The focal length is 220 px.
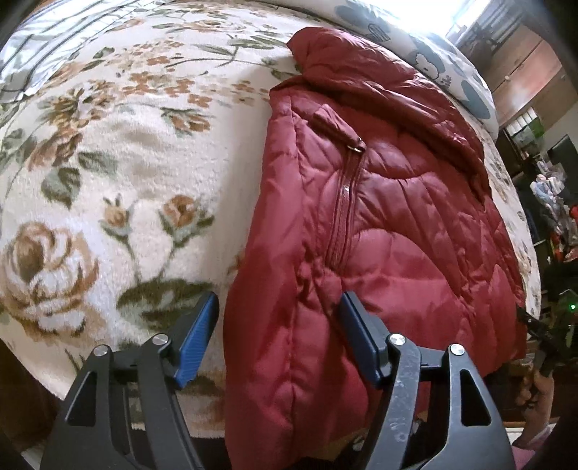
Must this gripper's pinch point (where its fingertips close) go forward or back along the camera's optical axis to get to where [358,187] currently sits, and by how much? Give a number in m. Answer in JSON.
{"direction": "forward", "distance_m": 0.036}

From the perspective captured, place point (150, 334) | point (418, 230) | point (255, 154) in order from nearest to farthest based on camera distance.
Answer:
point (150, 334) < point (418, 230) < point (255, 154)

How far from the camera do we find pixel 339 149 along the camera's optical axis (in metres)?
0.174

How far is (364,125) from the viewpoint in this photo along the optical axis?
0.208 m

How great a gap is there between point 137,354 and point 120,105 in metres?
0.254

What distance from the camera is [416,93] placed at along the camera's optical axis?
0.225 metres

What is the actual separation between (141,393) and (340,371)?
0.302ft

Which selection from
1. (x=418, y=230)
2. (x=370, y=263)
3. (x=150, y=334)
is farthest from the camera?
(x=418, y=230)

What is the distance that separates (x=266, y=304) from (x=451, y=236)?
207mm

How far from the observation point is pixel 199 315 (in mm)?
90

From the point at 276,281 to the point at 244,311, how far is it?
0.064ft

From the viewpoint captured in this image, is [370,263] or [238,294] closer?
[238,294]

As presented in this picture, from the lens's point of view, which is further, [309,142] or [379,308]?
[309,142]

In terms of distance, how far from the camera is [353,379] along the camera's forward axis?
9.4 cm

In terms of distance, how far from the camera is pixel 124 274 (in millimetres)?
118

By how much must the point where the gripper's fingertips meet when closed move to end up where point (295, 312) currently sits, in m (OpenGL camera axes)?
(0.009, -0.003, 0.024)

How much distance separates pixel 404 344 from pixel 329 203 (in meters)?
0.099

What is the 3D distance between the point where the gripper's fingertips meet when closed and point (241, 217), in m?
0.063

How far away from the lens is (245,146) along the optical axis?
0.626ft

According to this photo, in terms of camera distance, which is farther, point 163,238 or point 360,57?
point 360,57

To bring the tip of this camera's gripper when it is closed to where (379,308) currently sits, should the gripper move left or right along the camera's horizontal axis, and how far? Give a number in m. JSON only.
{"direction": "right", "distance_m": 0.058}

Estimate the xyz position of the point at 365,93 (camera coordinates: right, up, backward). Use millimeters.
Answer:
(100, 164, -203)

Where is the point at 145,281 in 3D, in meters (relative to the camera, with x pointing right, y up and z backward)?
(-0.084, -0.028, -0.120)

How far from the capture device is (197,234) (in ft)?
0.475

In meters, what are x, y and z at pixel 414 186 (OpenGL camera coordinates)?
(0.133, 0.049, -0.183)

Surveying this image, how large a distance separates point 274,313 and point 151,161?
157mm

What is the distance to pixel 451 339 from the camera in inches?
4.75
